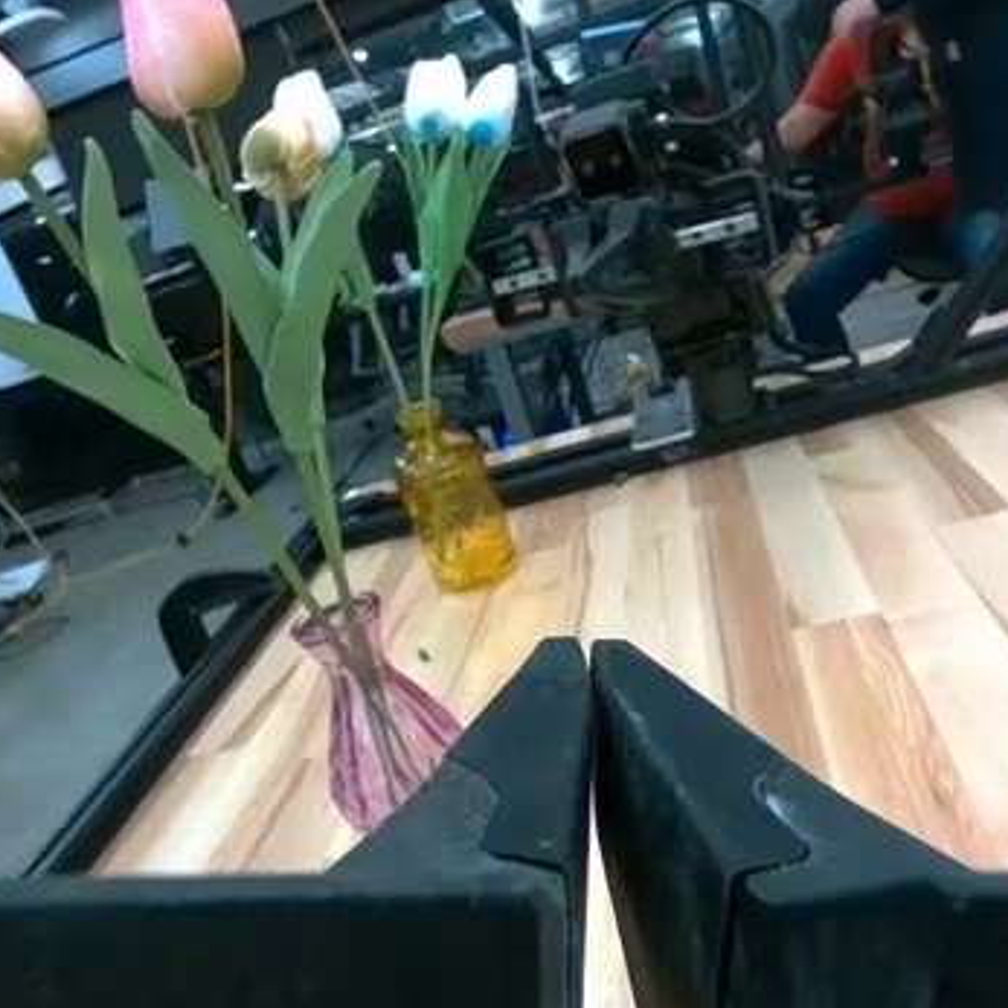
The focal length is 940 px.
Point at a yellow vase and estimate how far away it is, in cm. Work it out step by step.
Pixel: (445, 489)
Opposite edges: (414, 405), (482, 584)
Size in pixels = sqrt((482 - 414)**2 + (584 - 405)**2) = 191 px
True size ~ 13.0 cm
Depth = focal length * true size / size in pixels = 940 * 13.0 / 191 = 64.0 cm
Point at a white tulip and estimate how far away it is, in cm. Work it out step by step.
Pixel: (440, 82)
Opposite edges: (435, 62), (435, 140)
Size in pixels = 140 - 62 = 78 px
True size ~ 4.6 cm
Depth = focal length * true size / size in pixels = 940 * 4.6 / 78 = 55.4 cm
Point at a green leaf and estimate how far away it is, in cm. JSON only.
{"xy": [18, 338], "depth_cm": 27.9}
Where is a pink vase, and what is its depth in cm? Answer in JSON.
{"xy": [393, 727], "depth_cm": 37.6}
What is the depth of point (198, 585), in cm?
72.5
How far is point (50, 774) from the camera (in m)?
2.717
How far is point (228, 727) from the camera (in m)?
0.575
